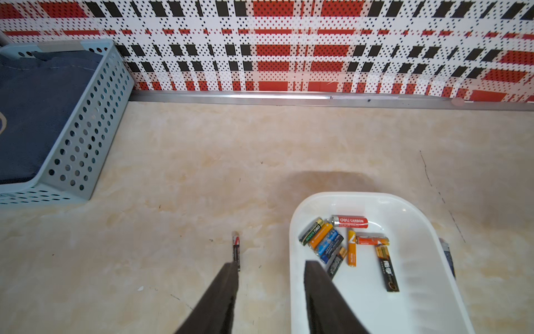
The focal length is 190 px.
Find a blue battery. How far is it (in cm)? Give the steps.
Position in the image: (329, 239)
Endpoints: (316, 254), (336, 230)
Size in the image = √((336 − 316)² + (254 − 230)²) = 31 px
Physical size ≈ 4.2 cm
Depth = focal length × physical size / size in the image = 190 × 4.2 / 31 = 25.7 cm
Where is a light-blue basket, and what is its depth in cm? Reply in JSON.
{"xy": [64, 181], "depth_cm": 26.2}
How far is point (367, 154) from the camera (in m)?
0.343
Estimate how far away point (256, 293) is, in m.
0.241
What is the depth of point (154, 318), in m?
0.231
